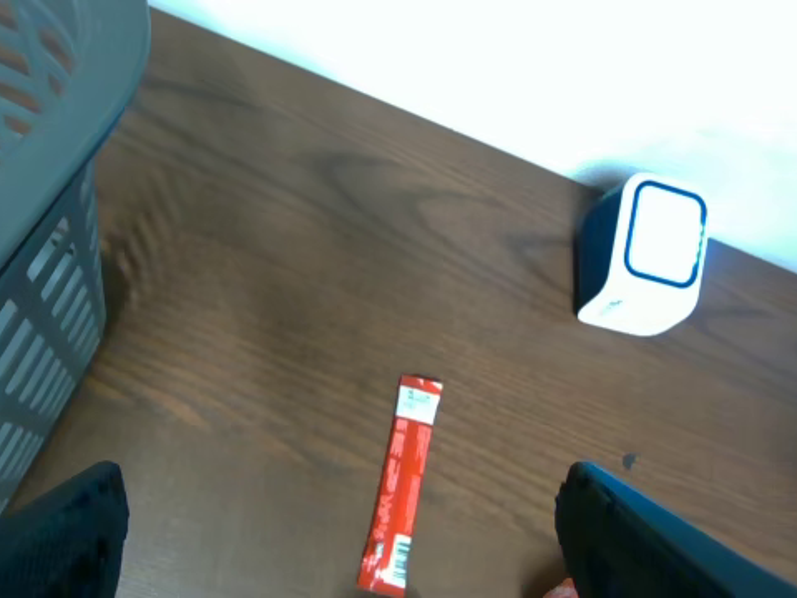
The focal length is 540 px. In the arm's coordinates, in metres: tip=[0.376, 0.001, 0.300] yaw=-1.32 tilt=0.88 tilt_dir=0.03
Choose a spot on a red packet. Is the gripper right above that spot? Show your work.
Red packet: at (382, 570)
Spot straight below the gripper: (225, 515)
Gap right in the image ~ 0.111 m
Gap up in the image ~ -0.036 m
Image right, in the arm's axes = (cos(yaw), sin(yaw)) = (cos(-1.32), sin(-1.32)) = (0.248, -0.969)
Image up, in the arm's axes = (-sin(yaw), cos(yaw)) = (0.969, 0.248)
Move = gap right * image right + gap up * image up = 0.111 * (0.248, -0.969) + (-0.036) * (0.969, 0.248) = (-0.007, -0.116) m
Target = tip + move = (0.376, 0.001) + (-0.007, -0.116) = (0.369, -0.115) m
Length of the move = sqrt((-0.007)**2 + (-0.116)**2) = 0.116 m
Lined up (within 0.02 m)? 0.116 >= 0.02, so no
